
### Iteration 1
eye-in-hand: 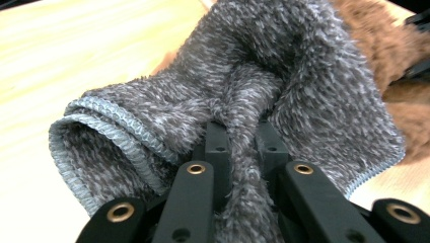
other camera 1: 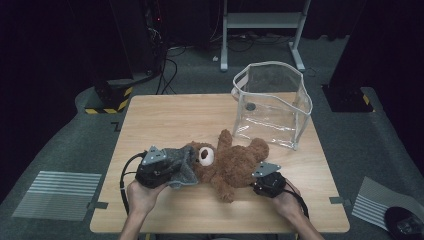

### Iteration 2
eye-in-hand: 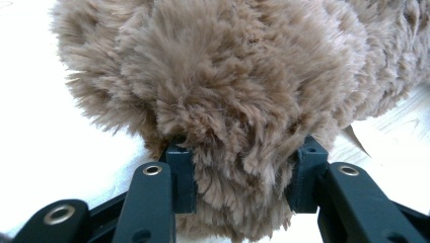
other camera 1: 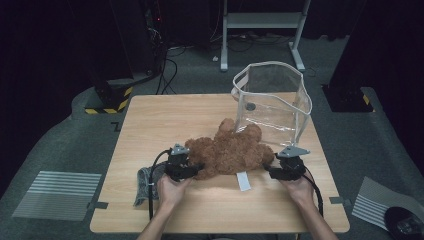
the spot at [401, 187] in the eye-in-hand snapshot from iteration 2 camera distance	19.1 centimeters
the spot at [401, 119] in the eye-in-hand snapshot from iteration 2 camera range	23.5 centimeters
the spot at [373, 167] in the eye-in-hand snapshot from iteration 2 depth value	19.5 centimeters
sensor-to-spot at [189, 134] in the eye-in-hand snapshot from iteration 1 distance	10.4 centimeters
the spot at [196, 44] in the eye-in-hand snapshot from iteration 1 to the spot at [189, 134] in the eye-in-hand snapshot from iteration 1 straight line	6.2 centimeters
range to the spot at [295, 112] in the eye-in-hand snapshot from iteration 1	9.7 centimeters
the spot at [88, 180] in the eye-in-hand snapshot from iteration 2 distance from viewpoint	14.0 centimeters
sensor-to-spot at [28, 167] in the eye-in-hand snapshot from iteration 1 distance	21.9 centimeters
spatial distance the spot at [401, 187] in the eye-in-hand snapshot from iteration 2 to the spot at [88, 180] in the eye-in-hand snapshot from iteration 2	25.0 centimeters
